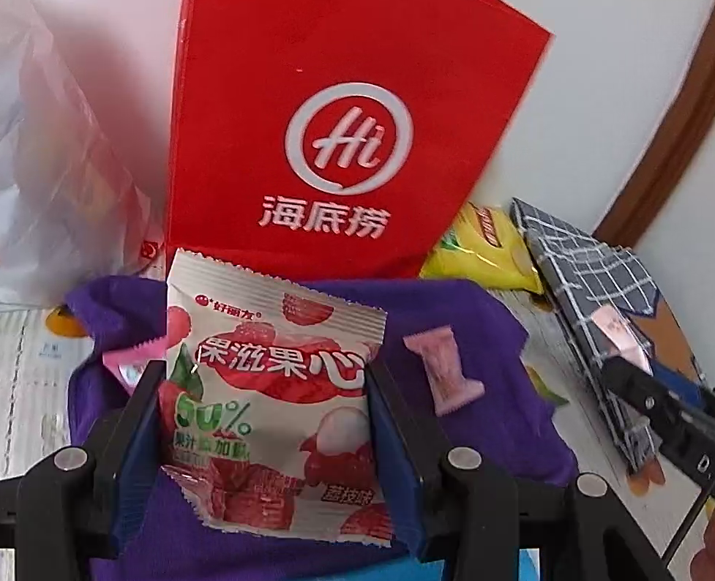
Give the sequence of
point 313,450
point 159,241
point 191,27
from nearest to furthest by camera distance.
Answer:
point 313,450, point 191,27, point 159,241

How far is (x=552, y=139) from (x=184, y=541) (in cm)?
56.3

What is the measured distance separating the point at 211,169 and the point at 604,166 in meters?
0.582

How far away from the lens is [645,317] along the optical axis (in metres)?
0.547

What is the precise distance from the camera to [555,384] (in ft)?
1.393

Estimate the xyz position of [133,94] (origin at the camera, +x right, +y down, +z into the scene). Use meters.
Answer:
(-0.177, -0.159, 0.307)

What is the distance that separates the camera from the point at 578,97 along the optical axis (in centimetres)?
47.5

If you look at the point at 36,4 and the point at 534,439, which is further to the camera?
the point at 534,439

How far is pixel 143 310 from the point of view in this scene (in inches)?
11.63

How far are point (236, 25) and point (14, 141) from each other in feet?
0.437

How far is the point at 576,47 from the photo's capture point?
0.416 metres

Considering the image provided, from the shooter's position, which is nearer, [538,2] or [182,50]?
[182,50]

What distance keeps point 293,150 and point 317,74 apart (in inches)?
2.16

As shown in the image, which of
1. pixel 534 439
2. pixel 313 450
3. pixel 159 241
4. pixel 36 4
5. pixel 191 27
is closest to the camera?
pixel 313 450

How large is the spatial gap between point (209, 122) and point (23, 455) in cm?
24.2

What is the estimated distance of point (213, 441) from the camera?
0.293 feet

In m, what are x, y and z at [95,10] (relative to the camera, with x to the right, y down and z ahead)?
(-0.184, -0.208, 0.243)

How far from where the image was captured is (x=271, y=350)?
10.2 cm

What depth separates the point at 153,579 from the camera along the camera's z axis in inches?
6.91

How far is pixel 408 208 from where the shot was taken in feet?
1.114

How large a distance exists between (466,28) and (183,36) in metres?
0.166

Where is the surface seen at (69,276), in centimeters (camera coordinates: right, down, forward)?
(-19.6, -0.7, 26.4)

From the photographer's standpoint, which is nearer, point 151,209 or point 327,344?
point 327,344
